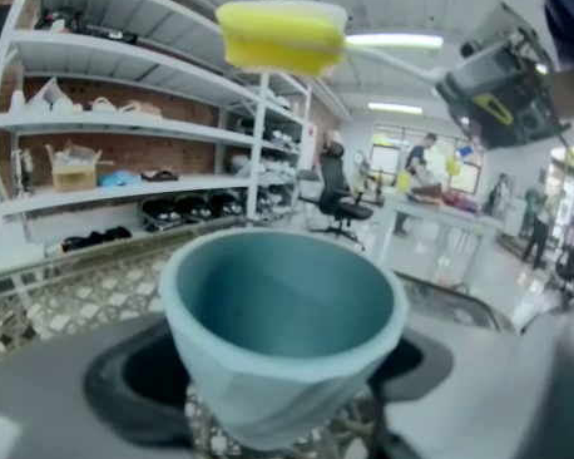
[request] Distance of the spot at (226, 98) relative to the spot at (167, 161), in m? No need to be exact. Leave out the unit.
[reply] 0.9
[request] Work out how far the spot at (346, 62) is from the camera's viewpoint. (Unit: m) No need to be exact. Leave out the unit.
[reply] 2.5
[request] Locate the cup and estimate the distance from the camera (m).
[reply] (281, 309), 0.1 meters
